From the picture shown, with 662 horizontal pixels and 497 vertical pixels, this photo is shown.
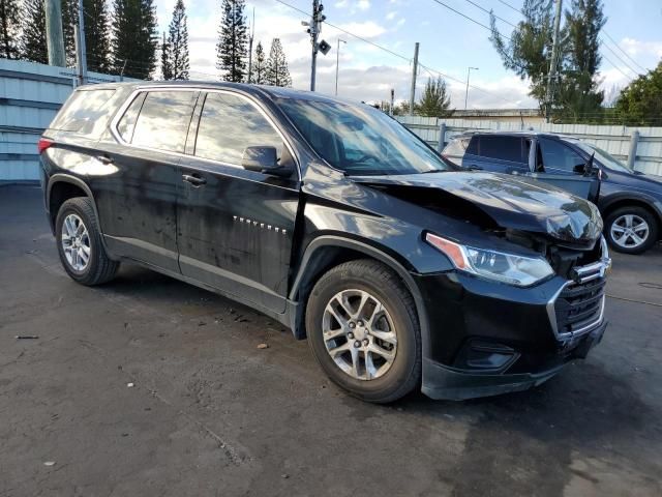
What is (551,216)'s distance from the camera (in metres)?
2.87

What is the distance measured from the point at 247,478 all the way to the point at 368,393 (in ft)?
2.98

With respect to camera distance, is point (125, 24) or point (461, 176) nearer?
point (461, 176)

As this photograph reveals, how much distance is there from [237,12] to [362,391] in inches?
2021

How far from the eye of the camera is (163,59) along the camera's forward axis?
52344 mm

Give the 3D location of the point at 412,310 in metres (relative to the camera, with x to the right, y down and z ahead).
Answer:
(0.44, 0.33, 2.81)

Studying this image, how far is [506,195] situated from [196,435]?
2.21 m

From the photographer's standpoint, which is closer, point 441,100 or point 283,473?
point 283,473

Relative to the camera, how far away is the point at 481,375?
2.76 metres

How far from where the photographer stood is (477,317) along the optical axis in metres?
2.65

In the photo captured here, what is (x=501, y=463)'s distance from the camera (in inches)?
103

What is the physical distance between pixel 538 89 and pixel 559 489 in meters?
36.7

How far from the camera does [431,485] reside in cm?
241

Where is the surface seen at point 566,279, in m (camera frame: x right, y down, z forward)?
(1.26, 0.16, 2.81)

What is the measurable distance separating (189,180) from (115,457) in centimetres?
199

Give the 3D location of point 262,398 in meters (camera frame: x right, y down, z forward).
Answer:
(-0.41, 0.89, 3.12)

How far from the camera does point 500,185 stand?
135 inches

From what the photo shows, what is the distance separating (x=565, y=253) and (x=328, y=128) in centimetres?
177

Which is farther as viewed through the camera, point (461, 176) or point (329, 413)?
point (461, 176)

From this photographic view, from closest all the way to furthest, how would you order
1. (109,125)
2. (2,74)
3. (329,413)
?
(329,413)
(109,125)
(2,74)

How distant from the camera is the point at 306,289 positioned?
10.9 ft

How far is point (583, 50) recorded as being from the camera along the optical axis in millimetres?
37938

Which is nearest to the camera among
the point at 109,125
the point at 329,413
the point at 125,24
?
the point at 329,413
